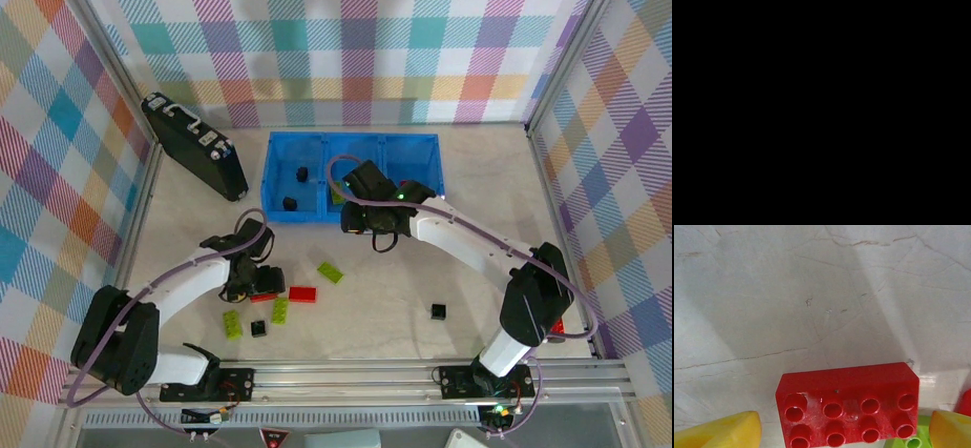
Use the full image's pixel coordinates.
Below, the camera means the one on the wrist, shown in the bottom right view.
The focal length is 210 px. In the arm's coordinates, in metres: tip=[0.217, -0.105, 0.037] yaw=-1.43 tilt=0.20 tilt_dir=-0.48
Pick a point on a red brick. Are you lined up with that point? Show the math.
Red brick: pixel (848, 407)
Spot straight below the gripper: (844, 418)
Offset right in the picture ≈ 0.002 m
Offset up in the picture ≈ 0.006 m
Picture right, in the arm's axes = (cos(yaw), sin(yaw)) = (cos(-1.43), sin(-1.43)) = (0.140, -0.990)
Picture up, in the arm's axes = (-sin(yaw), cos(yaw)) = (0.990, 0.140)
Move = offset right × picture right + offset up × picture up = 0.002 × (0.140, -0.990) + 0.006 × (0.990, 0.140) = (0.006, -0.001) m
Goal = tip + move = (0.217, -0.105) + (0.006, -0.001) = (0.223, -0.106) m
Length of the move = √(0.006² + (-0.001)²) = 0.006 m
Lined up (within 0.02 m)? 0.006 < 0.02, so yes
